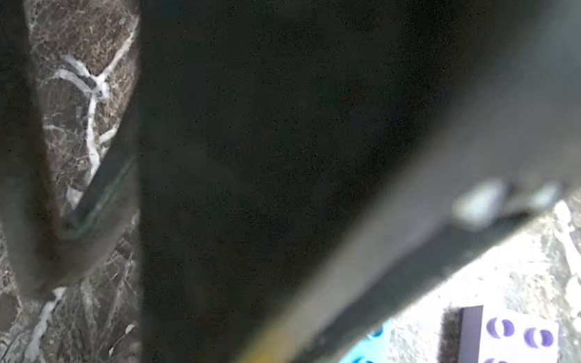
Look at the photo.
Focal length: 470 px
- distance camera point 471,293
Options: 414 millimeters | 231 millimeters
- 231 millimeters
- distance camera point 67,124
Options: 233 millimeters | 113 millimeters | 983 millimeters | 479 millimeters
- 233 millimeters
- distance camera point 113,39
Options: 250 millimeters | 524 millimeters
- 250 millimeters
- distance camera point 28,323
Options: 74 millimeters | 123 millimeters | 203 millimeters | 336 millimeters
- 203 millimeters
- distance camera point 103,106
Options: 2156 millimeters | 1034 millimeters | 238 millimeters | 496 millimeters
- 238 millimeters
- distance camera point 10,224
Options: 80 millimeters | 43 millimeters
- 80 millimeters
